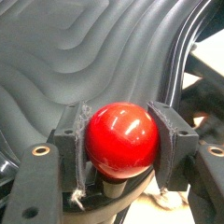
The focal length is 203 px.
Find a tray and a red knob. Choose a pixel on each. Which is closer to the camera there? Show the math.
Tray: pixel (41, 56), depth ~ 18.7 cm
Red knob: pixel (121, 139), depth ~ 7.8 cm
Compare the depths: 7.8 < 18.7
Closer: red knob
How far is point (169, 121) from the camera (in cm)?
8.4
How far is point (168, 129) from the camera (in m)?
0.08
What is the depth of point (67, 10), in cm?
22.0
